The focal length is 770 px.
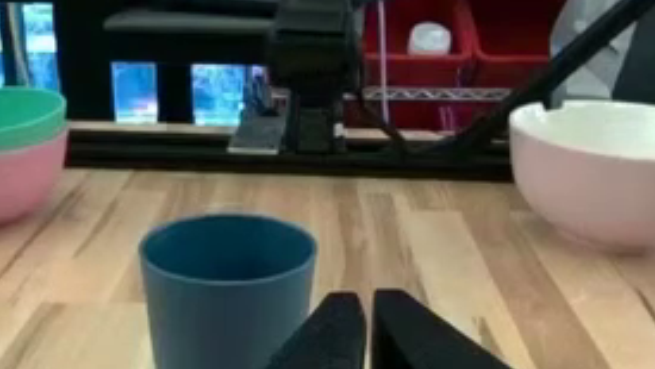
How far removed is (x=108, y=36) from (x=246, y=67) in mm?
197

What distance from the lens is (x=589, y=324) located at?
0.499 m

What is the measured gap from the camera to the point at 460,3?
219.9 cm

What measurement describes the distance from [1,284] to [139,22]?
24.13 inches

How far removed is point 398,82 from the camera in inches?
86.71

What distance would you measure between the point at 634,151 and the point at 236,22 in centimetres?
57.2

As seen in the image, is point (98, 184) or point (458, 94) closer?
point (98, 184)

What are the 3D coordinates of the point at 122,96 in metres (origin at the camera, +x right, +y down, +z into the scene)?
(-0.302, -0.129, 1.122)

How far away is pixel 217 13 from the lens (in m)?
1.109

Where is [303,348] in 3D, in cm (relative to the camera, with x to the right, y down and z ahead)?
(-0.3, 1.8, 8.3)

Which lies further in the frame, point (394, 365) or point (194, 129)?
point (194, 129)

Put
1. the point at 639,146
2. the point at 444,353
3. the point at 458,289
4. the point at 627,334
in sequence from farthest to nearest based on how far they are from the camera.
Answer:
the point at 639,146 > the point at 458,289 > the point at 627,334 > the point at 444,353

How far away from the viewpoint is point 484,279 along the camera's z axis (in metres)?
0.554

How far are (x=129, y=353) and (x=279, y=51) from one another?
1.177 ft

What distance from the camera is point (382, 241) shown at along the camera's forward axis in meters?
0.613

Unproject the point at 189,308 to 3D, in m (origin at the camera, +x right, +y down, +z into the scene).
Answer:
(-0.054, 0.048, 0.297)

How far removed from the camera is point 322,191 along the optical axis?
2.362 ft

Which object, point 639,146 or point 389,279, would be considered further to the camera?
point 639,146

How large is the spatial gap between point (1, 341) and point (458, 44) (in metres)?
1.907

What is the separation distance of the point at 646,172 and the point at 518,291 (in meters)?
0.122

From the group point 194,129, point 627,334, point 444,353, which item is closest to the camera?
point 444,353

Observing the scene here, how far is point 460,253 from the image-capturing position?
0.599 meters

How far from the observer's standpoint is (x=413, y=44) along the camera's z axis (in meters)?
2.213
